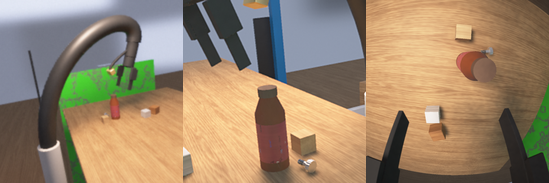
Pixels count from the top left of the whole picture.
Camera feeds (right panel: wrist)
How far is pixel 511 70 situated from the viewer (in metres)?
0.259

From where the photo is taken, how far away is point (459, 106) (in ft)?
0.920

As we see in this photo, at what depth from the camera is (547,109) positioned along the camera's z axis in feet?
1.355

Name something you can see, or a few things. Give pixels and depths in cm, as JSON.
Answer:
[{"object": "block", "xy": [437, 132], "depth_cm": 26.0}, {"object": "bolt", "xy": [488, 51], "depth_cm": 22.3}, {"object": "bottle", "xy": [478, 67], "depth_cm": 11.7}, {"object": "cube", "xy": [432, 114], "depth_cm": 24.2}]

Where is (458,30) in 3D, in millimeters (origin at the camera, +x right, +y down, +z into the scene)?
(3, -123, 185)

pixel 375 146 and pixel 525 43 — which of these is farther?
pixel 375 146

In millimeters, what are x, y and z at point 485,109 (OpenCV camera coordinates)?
(83, 54, 294)

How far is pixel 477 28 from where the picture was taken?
214mm

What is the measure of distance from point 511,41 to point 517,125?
29.3 centimetres

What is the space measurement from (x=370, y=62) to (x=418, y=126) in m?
0.240

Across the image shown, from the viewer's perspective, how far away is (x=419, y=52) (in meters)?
0.221

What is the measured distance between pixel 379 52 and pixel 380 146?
390 millimetres

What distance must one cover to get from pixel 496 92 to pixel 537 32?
0.241 meters

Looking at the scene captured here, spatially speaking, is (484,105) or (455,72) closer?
(455,72)

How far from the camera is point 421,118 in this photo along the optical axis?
11.14 inches

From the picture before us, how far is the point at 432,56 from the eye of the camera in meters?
0.228

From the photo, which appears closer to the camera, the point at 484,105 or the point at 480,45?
the point at 480,45

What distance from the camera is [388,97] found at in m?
0.250
